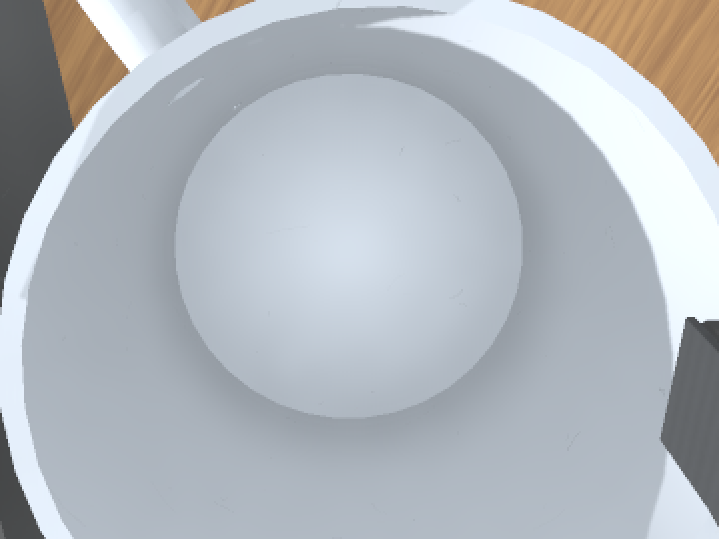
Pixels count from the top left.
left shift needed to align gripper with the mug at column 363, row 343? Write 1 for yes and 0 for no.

0

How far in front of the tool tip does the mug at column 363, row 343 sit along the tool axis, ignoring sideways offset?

~0.094 metres

